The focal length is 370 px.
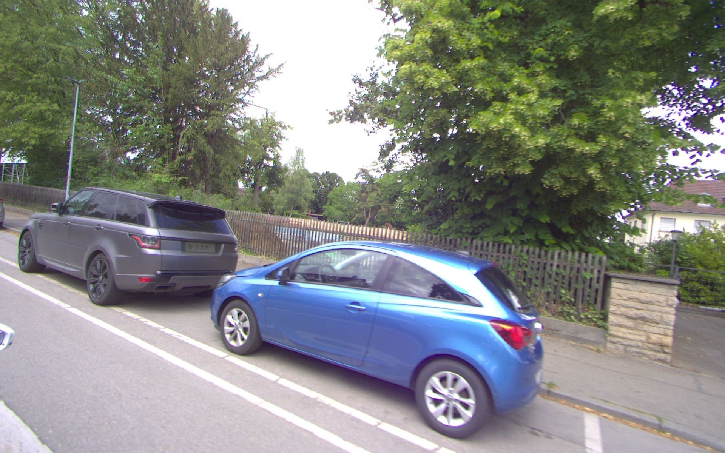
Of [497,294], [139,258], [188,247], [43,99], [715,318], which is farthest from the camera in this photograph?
[43,99]

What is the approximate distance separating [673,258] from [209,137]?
23085 millimetres

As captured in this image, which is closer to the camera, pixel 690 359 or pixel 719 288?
pixel 690 359

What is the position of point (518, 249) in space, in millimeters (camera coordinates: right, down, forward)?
(2898, 238, 7003)

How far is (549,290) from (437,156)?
3087 millimetres

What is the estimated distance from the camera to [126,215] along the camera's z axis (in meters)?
5.56

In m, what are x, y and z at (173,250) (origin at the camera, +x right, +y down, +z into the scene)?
(-2.77, 0.19, 5.43)

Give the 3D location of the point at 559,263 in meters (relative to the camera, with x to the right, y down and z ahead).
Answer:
(3.47, 0.46, 6.63)

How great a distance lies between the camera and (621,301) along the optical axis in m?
5.94

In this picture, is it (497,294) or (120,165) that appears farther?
(120,165)

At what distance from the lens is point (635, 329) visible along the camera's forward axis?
5823 millimetres

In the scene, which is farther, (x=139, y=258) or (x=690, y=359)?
(x=690, y=359)

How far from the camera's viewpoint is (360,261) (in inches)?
206

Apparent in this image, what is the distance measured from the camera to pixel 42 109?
16.5 meters

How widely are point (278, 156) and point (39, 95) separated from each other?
35.8 m

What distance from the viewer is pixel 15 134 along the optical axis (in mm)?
16321

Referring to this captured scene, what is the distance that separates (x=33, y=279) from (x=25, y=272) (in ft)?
2.35

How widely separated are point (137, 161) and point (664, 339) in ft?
67.0

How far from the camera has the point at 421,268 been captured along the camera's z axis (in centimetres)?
334

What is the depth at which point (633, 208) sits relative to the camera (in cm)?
681

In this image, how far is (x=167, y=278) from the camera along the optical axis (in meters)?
5.30

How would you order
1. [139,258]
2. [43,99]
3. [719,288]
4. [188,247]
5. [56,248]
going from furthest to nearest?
[43,99] → [719,288] → [56,248] → [188,247] → [139,258]

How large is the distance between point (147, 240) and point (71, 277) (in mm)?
3206
